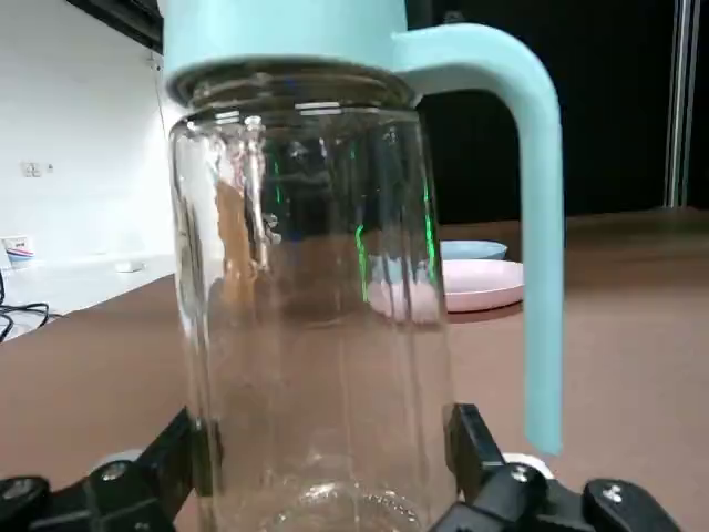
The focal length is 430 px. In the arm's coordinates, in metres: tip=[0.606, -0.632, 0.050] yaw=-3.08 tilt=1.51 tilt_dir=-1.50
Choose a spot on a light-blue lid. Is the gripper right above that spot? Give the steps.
Light-blue lid: at (288, 38)
Going straight down, the gripper lands: below the picture
Gap right in the picture ≈ 0.005 m
Gap up in the picture ≈ -0.042 m (as if seen from straight overhead; perspective puts the point's pixel above the landing spot)
Picture right, in the arm's axes = (cos(yaw), sin(yaw)) = (cos(-3.08), sin(-3.08)) = (-0.998, -0.062)
Picture up, in the arm's axes = (-sin(yaw), cos(yaw)) = (0.062, -0.998)
Move = gap right × picture right + gap up × picture up = 0.005 × (-0.998, -0.062) + (-0.042) × (0.062, -0.998) = (-0.008, 0.042) m
Goal = tip + move = (0.606, -0.632) + (-0.008, 0.042) = (0.598, -0.590) m
Distance to move = √((-0.008)² + 0.042²) = 0.043 m
Lined up (within 0.02 m)? 0.043 ≥ 0.02, so no
